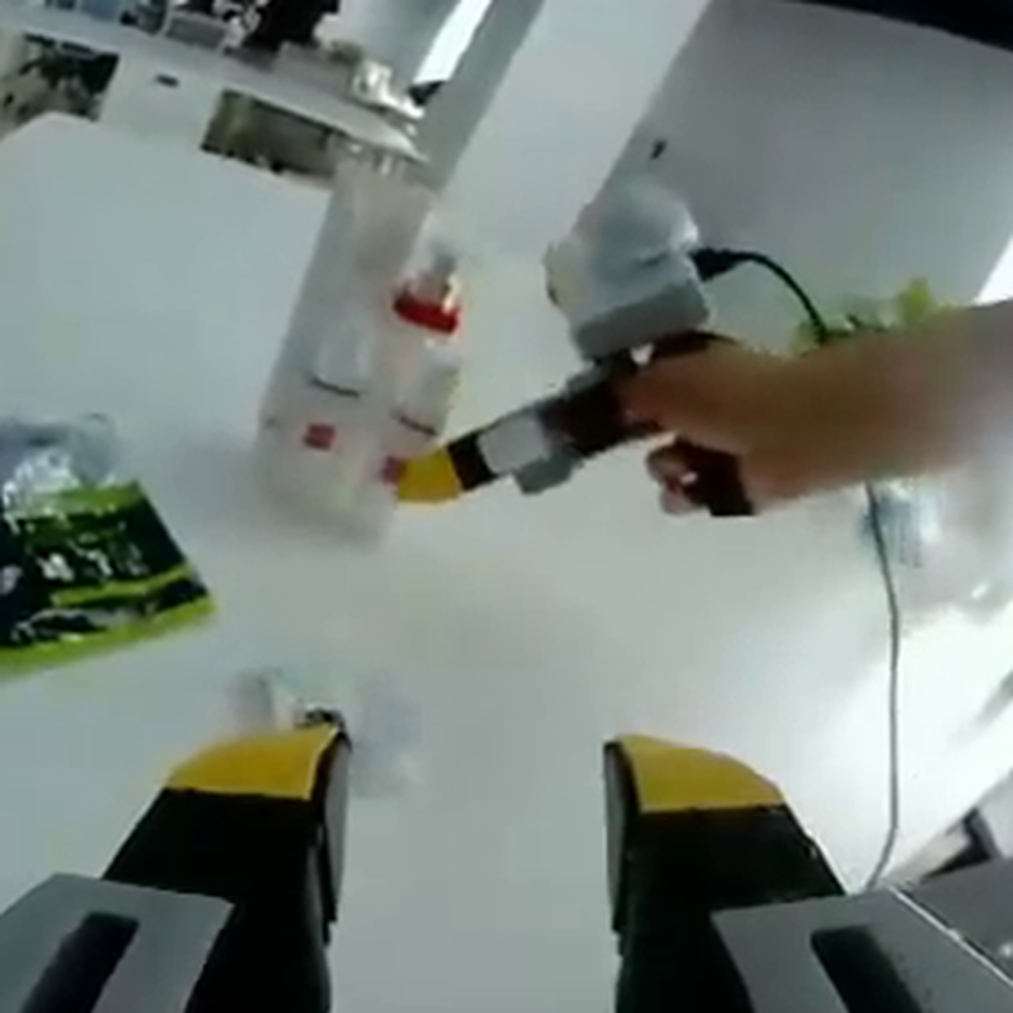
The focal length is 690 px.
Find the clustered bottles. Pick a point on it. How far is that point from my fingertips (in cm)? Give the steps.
Where the fingertips would meet: at (470, 694), depth: about 12.4 cm
Clustered bottles: at (369, 362), depth: about 35.1 cm
Ahead = object depth - fingertip depth = 35.1 - 12.4 = 22.7 cm
Right of the fingertips: about -5.7 cm
Down from the fingertips: about -8.6 cm
Total distance = sqrt(ahead^2 + right^2 + down^2) = sqrt(22.7^2 + (-5.7)^2 + (-8.6)^2) = 24.9 cm
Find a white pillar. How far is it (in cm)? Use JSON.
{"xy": [582, 40], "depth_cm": 247.7}
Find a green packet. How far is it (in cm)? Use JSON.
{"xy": [56, 540], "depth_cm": 26.4}
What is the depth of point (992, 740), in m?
0.525
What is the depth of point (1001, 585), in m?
0.901
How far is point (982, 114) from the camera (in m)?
1.996
